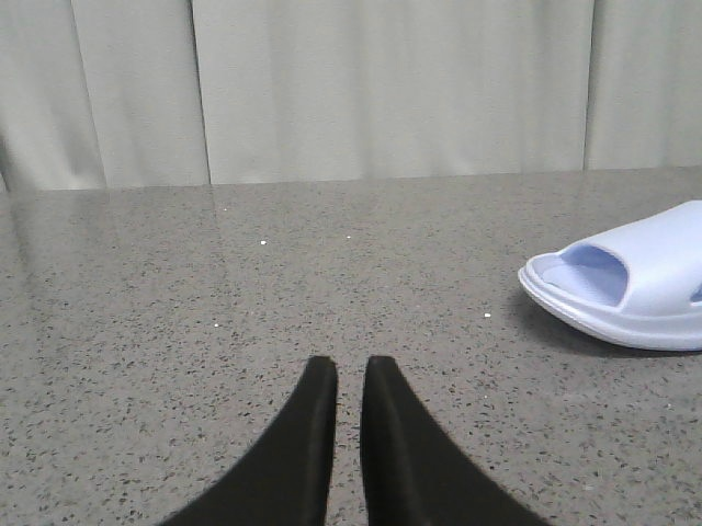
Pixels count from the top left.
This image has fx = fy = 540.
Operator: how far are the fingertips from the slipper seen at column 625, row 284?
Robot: 24.1 cm
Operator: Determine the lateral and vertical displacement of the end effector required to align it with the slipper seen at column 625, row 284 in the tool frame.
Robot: 15.5 cm right, 5.7 cm down
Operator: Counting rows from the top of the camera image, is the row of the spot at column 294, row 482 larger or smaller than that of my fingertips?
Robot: larger
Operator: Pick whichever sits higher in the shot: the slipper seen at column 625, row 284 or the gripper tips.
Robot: the slipper seen at column 625, row 284
